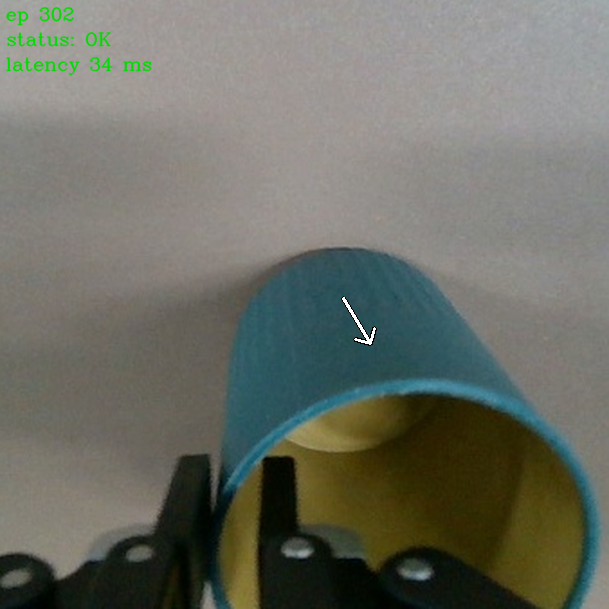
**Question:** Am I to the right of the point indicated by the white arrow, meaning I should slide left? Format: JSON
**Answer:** {"result": false}

